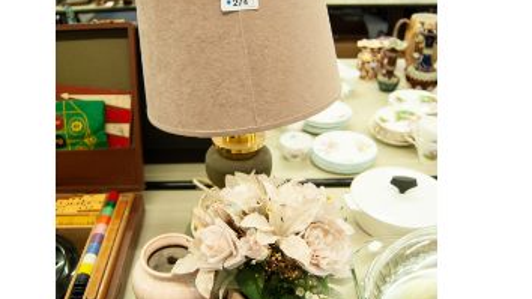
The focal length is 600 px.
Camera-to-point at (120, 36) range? approx. 1002 millimetres
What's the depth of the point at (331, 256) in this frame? approx. 692 millimetres
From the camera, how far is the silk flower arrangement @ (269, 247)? approx. 706 millimetres
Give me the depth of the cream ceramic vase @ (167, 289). approx. 736 millimetres
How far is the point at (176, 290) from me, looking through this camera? approx. 734 millimetres
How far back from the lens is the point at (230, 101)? approx. 713 millimetres
